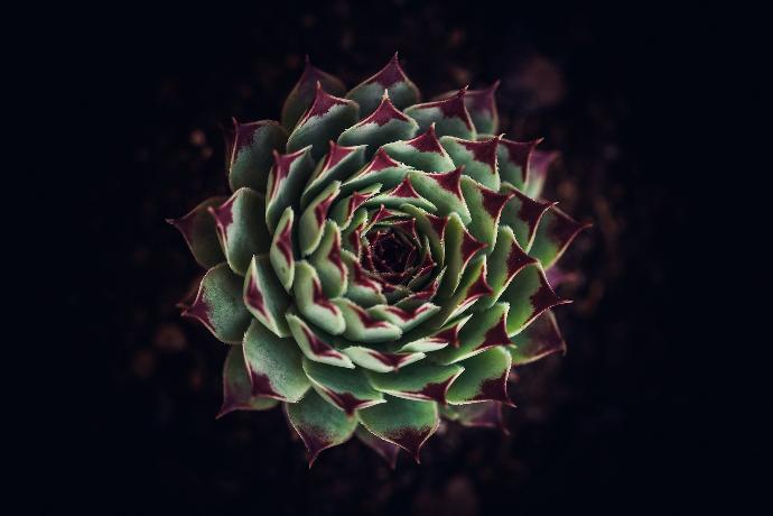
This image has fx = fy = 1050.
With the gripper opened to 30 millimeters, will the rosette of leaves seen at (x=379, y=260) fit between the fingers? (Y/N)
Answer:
N.
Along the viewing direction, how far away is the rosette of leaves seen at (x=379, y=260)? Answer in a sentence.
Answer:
From the viewpoint of this photo, the rosette of leaves seen at (x=379, y=260) is 0.208 meters away.
